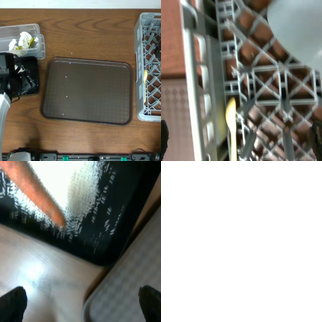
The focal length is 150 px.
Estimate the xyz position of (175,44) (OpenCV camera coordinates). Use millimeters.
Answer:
(-130, -72, 283)

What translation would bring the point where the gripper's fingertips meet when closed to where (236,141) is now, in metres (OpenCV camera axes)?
(-0.005, 0.067, 0.145)

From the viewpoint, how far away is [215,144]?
0.207 meters

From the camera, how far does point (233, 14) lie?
23.6 cm

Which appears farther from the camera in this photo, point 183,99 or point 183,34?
point 183,99

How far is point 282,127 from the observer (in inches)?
9.30

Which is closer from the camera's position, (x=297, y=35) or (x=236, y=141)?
(x=297, y=35)

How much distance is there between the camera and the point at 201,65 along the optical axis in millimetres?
189

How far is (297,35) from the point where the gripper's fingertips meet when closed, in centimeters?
9.9

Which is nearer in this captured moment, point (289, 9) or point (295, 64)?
point (289, 9)

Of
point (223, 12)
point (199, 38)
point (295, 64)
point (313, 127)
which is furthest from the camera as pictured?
point (223, 12)

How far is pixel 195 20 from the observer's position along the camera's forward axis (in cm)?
18.3

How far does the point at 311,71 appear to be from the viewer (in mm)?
214

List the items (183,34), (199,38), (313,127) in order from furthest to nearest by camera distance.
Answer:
(199,38)
(183,34)
(313,127)

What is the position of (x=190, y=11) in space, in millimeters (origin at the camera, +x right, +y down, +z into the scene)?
(-62, -84, 173)

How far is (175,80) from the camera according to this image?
282 mm

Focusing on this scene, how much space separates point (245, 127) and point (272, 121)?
0.151 ft

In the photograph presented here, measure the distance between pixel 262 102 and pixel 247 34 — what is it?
4.53 inches

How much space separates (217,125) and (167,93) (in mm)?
143

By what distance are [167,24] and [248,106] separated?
0.758ft

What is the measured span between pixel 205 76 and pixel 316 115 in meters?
0.181

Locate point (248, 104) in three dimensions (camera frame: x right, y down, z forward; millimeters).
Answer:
(10, 36, 222)

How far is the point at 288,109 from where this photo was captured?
0.195m

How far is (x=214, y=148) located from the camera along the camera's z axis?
20.5 centimetres

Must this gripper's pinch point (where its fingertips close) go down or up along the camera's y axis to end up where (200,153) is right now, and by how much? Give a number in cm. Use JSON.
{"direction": "down", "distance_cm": 5.3}

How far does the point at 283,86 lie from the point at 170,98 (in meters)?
0.220

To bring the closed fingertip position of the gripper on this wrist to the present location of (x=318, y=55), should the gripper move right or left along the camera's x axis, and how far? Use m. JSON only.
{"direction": "right", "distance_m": 0.072}
